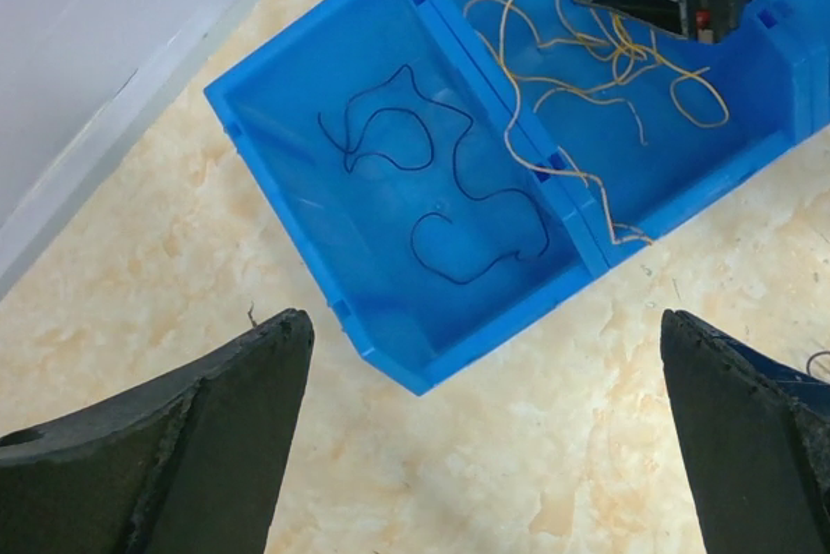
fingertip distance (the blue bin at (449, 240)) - 0.313 m
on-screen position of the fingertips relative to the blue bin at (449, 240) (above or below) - below
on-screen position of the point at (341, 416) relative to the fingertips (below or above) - below
